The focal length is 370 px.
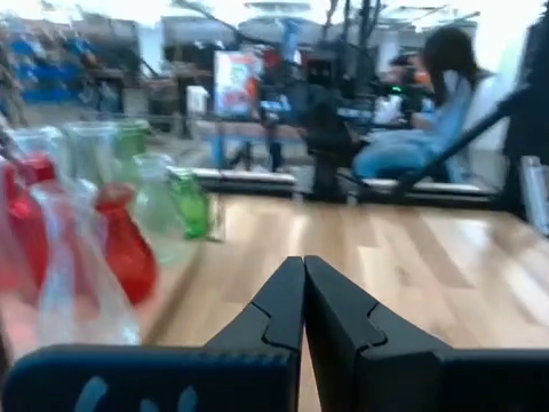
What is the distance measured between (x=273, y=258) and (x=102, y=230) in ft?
0.872

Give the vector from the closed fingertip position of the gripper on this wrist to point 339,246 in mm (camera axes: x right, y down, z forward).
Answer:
(89, 42, 455)

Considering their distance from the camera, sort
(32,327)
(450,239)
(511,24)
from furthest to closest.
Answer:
1. (511,24)
2. (450,239)
3. (32,327)

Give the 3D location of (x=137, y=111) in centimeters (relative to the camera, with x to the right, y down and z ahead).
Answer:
(-168.9, -116.5, 456.3)

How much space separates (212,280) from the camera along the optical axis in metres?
0.458

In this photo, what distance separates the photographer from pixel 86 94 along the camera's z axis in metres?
4.439

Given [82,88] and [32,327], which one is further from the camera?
[82,88]

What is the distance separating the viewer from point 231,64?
1.922 m

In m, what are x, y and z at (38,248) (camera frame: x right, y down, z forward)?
(-0.199, 0.036, 0.309)

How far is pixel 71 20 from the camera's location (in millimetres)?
4186

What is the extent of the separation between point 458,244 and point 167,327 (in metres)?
0.456

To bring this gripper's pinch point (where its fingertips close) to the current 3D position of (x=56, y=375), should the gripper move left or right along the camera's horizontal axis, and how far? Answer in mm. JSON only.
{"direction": "left", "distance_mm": 30}

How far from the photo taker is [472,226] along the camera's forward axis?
2.167ft

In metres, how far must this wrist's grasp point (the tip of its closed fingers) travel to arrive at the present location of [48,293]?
0.210

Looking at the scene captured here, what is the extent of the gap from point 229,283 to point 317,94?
0.305 m

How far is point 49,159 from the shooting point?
31.4 cm

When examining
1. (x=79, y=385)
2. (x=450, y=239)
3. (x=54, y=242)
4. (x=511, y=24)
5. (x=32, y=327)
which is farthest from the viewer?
(x=511, y=24)

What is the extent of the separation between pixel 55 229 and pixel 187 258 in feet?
0.647

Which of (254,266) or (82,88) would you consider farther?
(82,88)

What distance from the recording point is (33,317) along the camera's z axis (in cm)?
30.5

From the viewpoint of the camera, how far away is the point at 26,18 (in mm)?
4087

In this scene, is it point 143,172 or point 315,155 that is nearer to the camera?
point 143,172

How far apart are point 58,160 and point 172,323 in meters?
0.211

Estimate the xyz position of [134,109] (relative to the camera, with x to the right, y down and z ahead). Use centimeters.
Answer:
(-172.3, -118.7, 453.8)

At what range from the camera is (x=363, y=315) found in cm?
6.9

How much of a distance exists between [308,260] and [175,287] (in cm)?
30.2

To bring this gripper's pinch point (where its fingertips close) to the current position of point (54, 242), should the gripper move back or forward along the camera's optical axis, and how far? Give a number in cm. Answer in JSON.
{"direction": "forward", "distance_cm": 12.3}
